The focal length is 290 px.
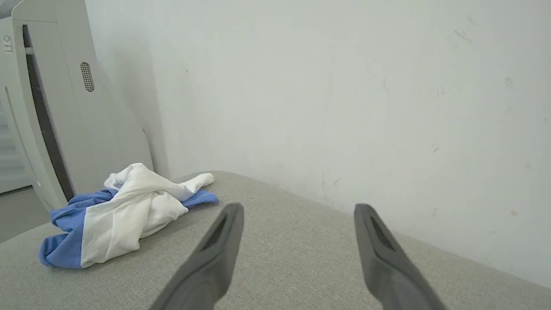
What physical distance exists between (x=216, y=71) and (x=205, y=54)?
0.211 ft

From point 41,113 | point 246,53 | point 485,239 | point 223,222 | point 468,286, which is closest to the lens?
point 223,222

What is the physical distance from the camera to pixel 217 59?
0.857m

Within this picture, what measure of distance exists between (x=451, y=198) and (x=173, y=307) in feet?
1.920

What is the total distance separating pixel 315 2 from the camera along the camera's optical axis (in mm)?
619

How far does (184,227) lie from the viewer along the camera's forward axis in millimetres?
454

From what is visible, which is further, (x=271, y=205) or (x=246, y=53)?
(x=246, y=53)

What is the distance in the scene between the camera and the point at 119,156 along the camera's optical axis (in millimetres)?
1072

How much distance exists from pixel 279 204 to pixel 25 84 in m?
0.805

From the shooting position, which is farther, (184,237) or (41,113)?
(41,113)

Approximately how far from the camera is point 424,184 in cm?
55.3

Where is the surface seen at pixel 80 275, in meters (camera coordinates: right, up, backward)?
(-0.245, -0.151, -0.369)

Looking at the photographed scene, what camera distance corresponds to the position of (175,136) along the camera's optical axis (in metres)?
1.112

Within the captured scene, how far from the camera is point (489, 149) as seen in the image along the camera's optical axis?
0.467m

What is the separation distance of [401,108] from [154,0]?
0.862 m

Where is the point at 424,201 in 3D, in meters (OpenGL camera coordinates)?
(0.303, -0.094, -0.561)

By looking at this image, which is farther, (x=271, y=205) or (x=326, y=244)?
(x=271, y=205)

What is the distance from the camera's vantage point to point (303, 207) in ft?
1.774

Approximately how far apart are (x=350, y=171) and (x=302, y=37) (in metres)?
0.320

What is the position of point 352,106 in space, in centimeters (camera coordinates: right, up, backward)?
(16.4, 10.4, -62.0)

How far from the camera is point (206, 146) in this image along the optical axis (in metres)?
0.999

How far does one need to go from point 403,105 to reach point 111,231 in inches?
20.65

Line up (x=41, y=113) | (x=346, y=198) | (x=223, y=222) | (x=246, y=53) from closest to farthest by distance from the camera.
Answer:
(x=223, y=222), (x=346, y=198), (x=246, y=53), (x=41, y=113)
